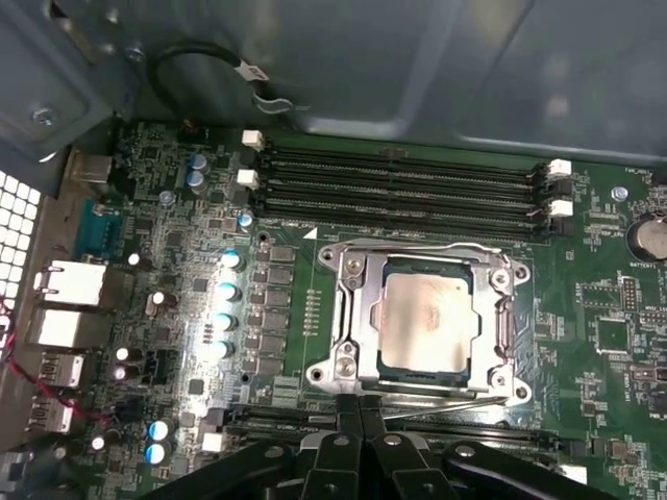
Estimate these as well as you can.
farther target (the spot at pixel (206, 374), the spot at pixel (614, 47)): The spot at pixel (206, 374).
depth of the spot at pixel (204, 20): 14.7 cm.
distance the spot at pixel (610, 358) to the cpu cover located at (352, 311): 12.4 cm.
line length the spot at pixel (206, 374) to the spot at pixel (557, 113): 19.4 cm.
